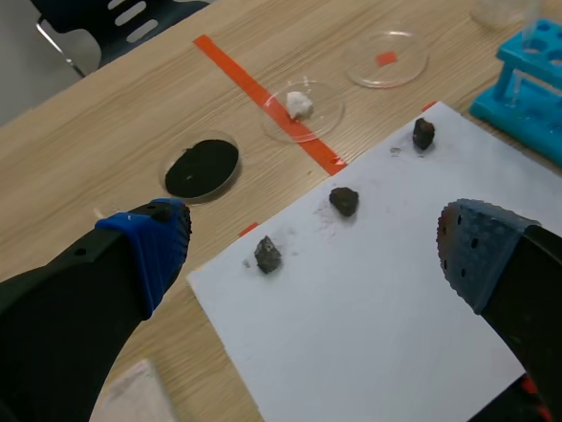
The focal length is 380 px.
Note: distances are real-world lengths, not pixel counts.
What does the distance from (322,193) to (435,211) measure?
9.8 centimetres

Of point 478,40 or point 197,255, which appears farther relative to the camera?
point 478,40

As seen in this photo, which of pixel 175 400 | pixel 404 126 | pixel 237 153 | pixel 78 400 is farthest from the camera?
pixel 237 153

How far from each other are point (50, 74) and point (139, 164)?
0.859 m

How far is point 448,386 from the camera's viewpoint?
24.4 centimetres

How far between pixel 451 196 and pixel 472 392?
0.499 feet

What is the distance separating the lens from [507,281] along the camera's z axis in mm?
90

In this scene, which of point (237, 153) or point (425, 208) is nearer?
point (425, 208)

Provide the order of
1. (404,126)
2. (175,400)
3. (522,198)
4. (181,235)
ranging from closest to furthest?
1. (181,235)
2. (175,400)
3. (522,198)
4. (404,126)

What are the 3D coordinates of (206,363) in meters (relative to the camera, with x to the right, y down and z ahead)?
(-0.057, 0.117, 0.287)

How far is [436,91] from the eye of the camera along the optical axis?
38.4 cm

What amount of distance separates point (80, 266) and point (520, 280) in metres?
0.096

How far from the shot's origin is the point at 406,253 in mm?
299

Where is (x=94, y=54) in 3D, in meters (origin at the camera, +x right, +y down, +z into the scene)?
(-0.556, -0.467, 1.114)

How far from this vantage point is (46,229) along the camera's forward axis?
1.310 ft

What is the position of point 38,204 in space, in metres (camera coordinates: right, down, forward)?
(-0.275, -0.008, 0.423)

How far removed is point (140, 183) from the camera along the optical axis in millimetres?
405

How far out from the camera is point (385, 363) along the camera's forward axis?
0.260 metres

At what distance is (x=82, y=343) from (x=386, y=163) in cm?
31.4

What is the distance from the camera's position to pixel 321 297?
11.61 inches

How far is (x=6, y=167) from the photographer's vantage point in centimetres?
47.2

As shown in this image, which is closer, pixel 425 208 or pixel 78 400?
pixel 78 400

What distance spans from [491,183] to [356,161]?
11.6 cm
